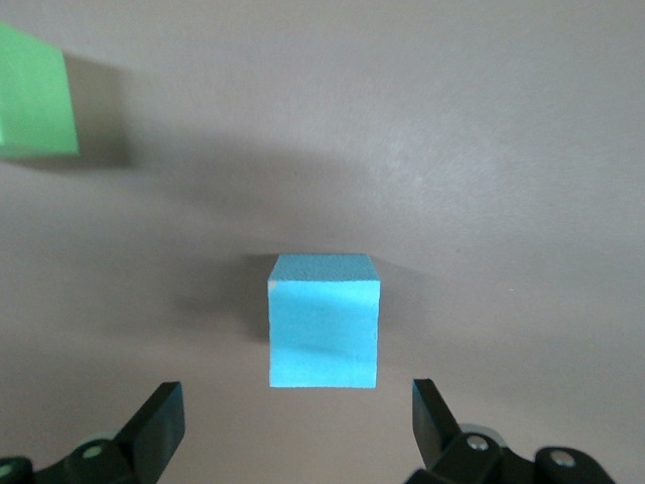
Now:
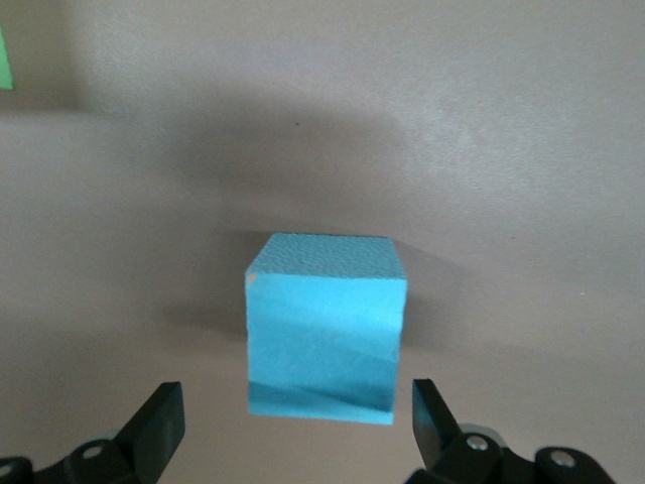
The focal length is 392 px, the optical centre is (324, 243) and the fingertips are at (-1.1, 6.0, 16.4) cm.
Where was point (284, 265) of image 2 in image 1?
[293, 275]
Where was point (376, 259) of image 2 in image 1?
[358, 269]
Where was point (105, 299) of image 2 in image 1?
[141, 313]
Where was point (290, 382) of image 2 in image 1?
[301, 360]
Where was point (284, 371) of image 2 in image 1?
[296, 352]
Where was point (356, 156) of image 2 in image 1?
[339, 195]
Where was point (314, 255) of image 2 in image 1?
[314, 268]
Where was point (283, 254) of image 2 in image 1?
[291, 268]
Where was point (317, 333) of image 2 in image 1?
[319, 323]
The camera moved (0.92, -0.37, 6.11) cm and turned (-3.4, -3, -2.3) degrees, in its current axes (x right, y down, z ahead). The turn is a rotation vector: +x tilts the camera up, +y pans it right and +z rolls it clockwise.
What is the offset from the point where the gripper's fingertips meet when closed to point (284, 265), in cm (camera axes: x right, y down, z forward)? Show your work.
In image 1: (293, 275)
Lens distortion: small
Without the rotation = (293, 275) rotated by (3.4, 3, 2.3) degrees = (313, 251)
Shift in x = 313 - 284 = 29 px
Pixels from centre = 313 - 324 = -11 px
Depth = (focal length × move right - pixels from centre × move ahead) / shift = (392 × 0.92 - (-11) × 6.11) / 29 = (360.64 - (-67.21)) / 29 = 427.85 / 29 = 14.8 cm
Right of the camera = (x - centre x) × depth / focal length = (284 - 324) × 14.8 / 392 = -1.5 cm
Down from the camera = (y - centre y) × depth / focal length = (265 - 243) × 14.8 / 392 = 0.8 cm
Offset = (right, down, depth) - fingertips = (-1.5, 0.8, 14.8) - (-1.1, 6.0, 16.4) = (-0.4, -5.2, -1.6) cm
Is that point where the fingertips would close? no
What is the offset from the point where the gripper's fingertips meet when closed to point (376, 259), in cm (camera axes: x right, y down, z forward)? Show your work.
In image 1: (358, 269)
Lens distortion: small
Without the rotation = (358, 269) rotated by (3.4, 3, 2.3) degrees = (378, 248)
Shift in y = 248 - 259 = -11 px
Pixels from centre = 248 - 243 = 5 px
Depth = (focal length × move down - pixels from centre × move ahead) / shift = (392 × (-0.37) - 5 × 6.11) / (-11) = (-145.04 - 30.55) / (-11) = -175.59 / (-11) = 16.0 cm
Right of the camera = (x - centre x) × depth / focal length = (376 - 324) × 16.0 / 392 = 2.1 cm
Down from the camera = (y - centre y) × depth / focal length = (259 - 243) × 16.0 / 392 = 0.7 cm
Offset = (right, down, depth) - fingertips = (2.1, 0.7, 16.0) - (-1.1, 6.0, 16.4) = (3.2, -5.3, -0.4) cm
Is that point where the fingertips would close? no
